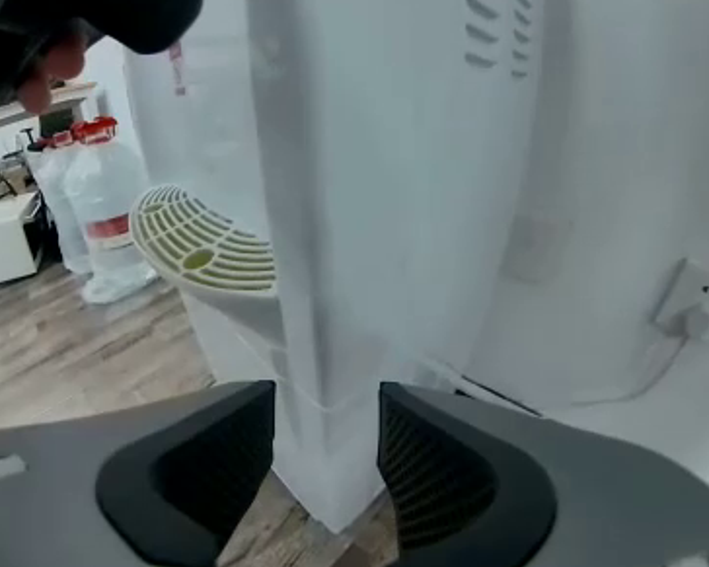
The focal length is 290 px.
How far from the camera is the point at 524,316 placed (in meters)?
0.37

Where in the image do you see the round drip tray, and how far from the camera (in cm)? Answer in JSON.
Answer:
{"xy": [211, 242], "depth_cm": 16.0}

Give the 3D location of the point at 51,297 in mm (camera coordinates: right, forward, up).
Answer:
(-1015, 709, -84)

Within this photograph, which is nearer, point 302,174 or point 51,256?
point 302,174

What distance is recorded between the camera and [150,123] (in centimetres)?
20.6

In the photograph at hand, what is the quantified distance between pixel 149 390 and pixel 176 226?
1.764ft

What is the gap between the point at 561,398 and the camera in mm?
392

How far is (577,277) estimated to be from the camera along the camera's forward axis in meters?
0.30

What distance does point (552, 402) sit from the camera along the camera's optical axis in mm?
406

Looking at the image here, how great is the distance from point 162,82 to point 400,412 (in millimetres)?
276

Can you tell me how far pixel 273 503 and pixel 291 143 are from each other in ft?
1.61

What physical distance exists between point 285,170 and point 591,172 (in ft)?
1.03

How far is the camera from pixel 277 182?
0.278 ft

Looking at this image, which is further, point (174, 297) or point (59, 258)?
point (59, 258)

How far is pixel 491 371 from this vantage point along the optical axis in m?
0.46

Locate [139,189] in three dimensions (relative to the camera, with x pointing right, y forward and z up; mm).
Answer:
(-624, 695, 260)

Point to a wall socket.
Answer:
[692,301]

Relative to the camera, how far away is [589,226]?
0.889 ft

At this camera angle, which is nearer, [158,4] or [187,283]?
[158,4]
